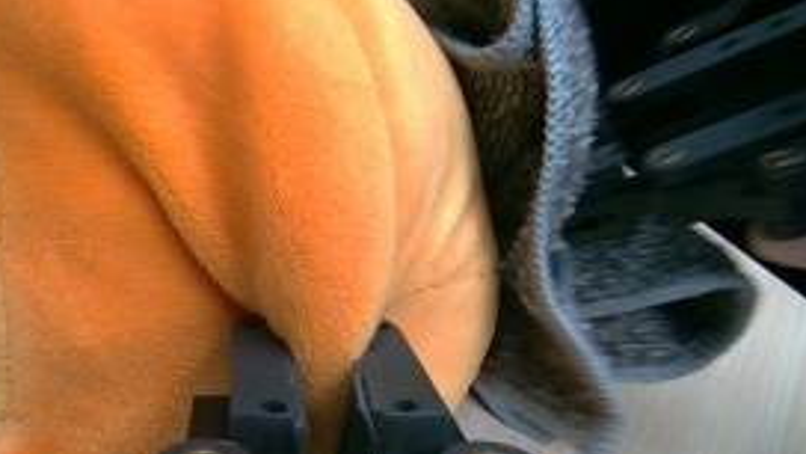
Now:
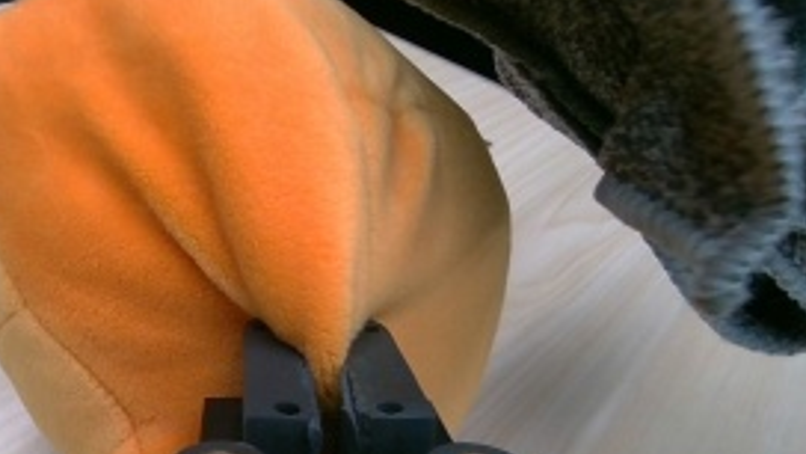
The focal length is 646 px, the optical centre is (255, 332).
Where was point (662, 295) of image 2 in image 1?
hidden
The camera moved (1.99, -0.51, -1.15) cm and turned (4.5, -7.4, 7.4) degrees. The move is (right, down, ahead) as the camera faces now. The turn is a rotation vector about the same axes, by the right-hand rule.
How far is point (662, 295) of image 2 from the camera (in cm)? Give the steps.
Same point in image 1: hidden, so can't triangulate
Estimated depth: about 29.5 cm
